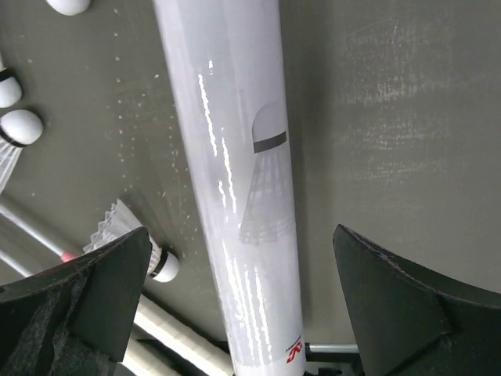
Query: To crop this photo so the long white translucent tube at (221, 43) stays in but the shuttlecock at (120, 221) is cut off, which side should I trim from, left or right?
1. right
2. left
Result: 2
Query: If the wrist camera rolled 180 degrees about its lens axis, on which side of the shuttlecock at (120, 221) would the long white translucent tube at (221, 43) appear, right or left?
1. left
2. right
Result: 1
